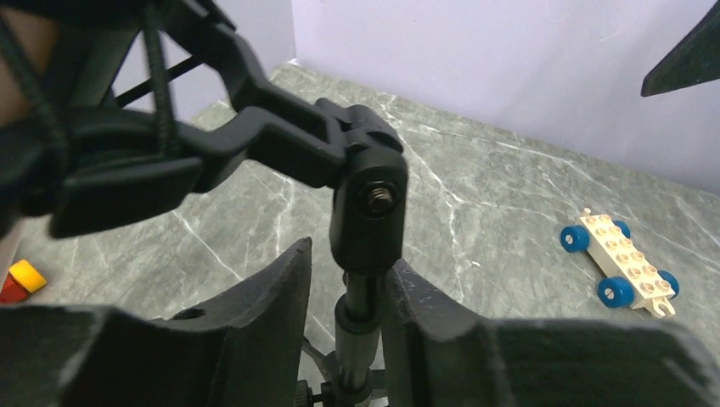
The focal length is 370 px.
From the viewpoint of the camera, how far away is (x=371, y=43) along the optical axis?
595 millimetres

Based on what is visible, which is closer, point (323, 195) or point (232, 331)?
point (232, 331)

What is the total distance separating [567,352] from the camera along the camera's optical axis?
3.1 centimetres

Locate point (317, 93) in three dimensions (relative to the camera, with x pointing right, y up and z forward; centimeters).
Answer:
(-6.5, 17.7, 57.9)

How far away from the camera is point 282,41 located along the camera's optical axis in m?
0.635

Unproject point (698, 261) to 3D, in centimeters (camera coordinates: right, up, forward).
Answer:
(35.3, -5.8, 37.7)

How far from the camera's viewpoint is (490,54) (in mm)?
521

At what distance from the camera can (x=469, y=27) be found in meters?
0.512

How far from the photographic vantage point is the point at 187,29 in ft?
0.320

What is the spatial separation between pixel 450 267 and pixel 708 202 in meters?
0.357

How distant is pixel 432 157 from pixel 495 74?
17.5 cm

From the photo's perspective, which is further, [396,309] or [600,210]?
[600,210]

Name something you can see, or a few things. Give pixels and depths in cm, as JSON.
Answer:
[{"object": "stand pole", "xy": [354, 335], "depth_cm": 13.6}]

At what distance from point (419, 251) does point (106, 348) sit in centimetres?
34.6

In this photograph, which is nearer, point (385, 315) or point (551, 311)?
point (385, 315)

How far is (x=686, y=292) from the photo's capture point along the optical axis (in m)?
0.349

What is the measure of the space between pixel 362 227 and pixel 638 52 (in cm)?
52.4

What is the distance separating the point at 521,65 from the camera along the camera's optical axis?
51.1cm
